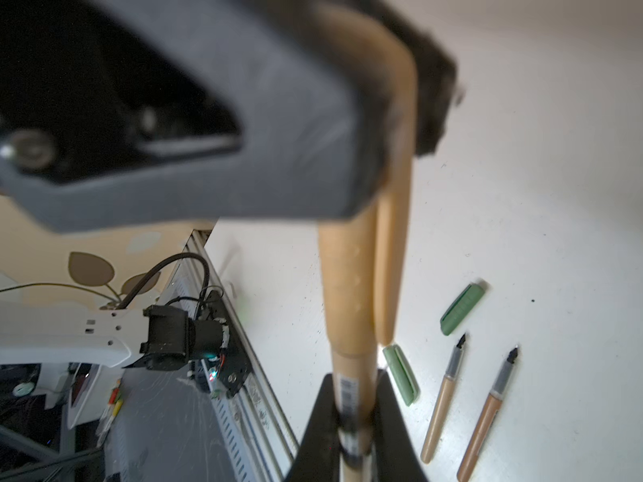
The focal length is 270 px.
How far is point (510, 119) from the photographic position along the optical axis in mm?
270

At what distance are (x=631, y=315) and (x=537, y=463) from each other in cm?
13.5

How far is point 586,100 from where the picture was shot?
0.740 feet

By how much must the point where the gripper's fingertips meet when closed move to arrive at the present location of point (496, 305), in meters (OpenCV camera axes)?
(0.160, 0.011, 0.151)

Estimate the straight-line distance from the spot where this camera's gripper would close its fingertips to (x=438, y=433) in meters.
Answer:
0.233

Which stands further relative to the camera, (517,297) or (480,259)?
(480,259)

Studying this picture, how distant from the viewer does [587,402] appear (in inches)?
7.49

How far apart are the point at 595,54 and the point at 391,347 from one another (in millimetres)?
349

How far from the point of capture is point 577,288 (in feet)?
0.678

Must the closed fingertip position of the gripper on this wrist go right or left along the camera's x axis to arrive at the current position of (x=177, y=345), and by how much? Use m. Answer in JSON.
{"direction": "left", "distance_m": 0.225}

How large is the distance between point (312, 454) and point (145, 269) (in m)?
0.803

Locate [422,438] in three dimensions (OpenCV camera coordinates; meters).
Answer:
(0.105, 0.190, 0.270)

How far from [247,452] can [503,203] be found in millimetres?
482

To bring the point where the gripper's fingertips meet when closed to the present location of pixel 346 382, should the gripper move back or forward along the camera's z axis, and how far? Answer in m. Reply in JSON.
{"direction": "back", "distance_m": 0.027}

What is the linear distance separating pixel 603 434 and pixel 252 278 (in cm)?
49.3

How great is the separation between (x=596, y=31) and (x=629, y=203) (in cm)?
17.2

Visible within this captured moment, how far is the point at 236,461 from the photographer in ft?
1.467

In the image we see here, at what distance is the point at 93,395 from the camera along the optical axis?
0.794 m

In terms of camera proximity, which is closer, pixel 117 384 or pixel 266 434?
pixel 266 434

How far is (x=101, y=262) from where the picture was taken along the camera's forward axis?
677 mm

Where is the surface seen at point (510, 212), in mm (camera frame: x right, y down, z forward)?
(194, -27, 253)

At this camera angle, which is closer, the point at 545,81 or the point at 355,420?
the point at 355,420

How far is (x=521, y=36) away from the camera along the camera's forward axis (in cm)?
27.8

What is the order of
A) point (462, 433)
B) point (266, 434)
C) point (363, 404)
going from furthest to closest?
1. point (266, 434)
2. point (462, 433)
3. point (363, 404)

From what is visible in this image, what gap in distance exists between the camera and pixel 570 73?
23.9cm

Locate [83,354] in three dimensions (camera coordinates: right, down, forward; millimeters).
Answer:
(-280, 127, 365)

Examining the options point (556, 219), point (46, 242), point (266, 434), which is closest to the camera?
point (556, 219)
